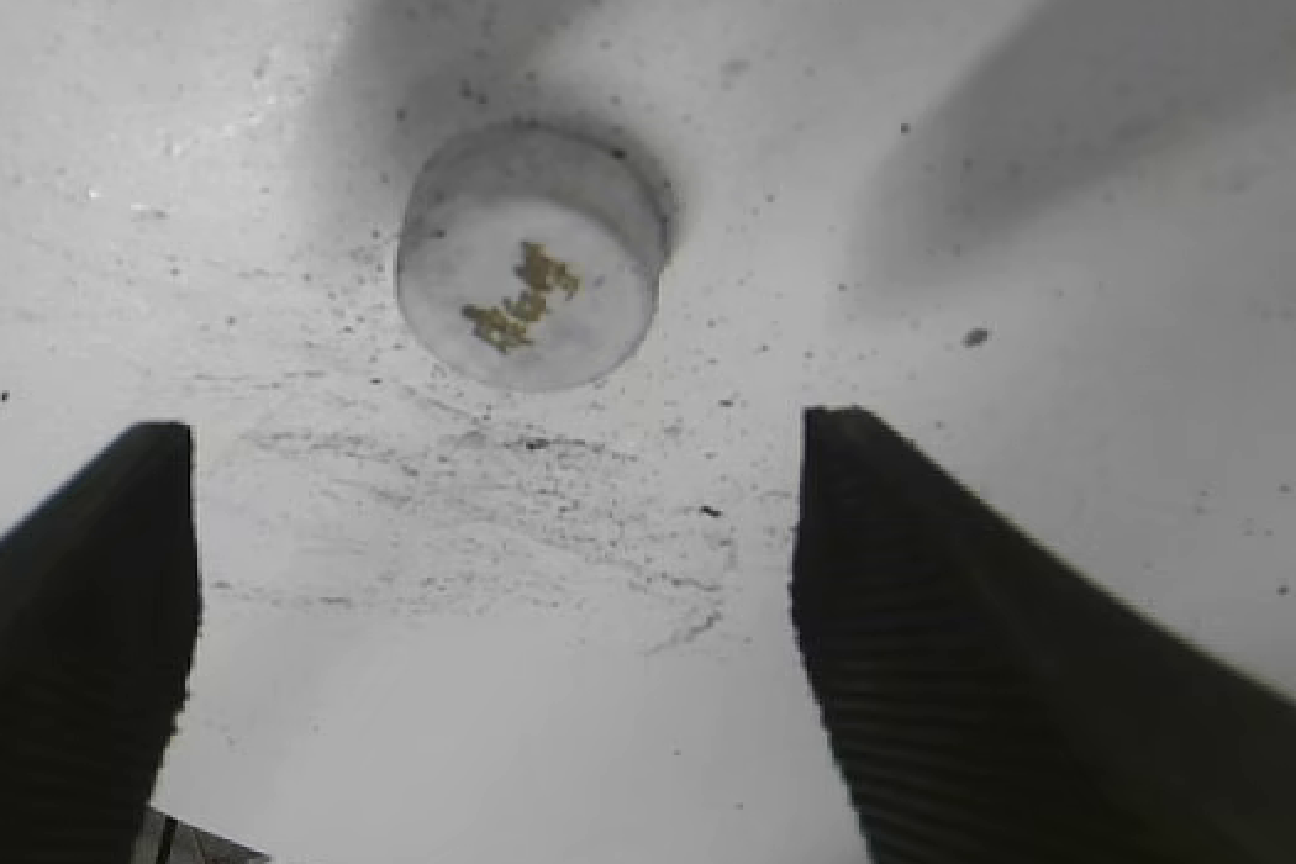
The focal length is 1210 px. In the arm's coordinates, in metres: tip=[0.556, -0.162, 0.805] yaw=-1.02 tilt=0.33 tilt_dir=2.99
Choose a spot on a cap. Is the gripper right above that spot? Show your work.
Cap: at (531, 260)
Spot straight below the gripper: (535, 374)
Error right in the image ≈ -0.001 m
Error up in the image ≈ 0.016 m
Image right, in the arm's axes = (cos(yaw), sin(yaw)) = (cos(-1.02), sin(-1.02)) = (0.523, -0.852)
Image up, in the arm's axes = (-sin(yaw), cos(yaw)) = (0.852, 0.523)
Move = error right × image right + error up × image up = -0.001 × (0.523, -0.852) + 0.016 × (0.852, 0.523) = (0.013, 0.009) m
New position = tip + move = (0.556, -0.162) + (0.013, 0.009) = (0.569, -0.153) m
Length of the move = √(0.013² + 0.009²) = 0.016 m
Lined up (within 0.02 m)? 0.016 < 0.02, so yes
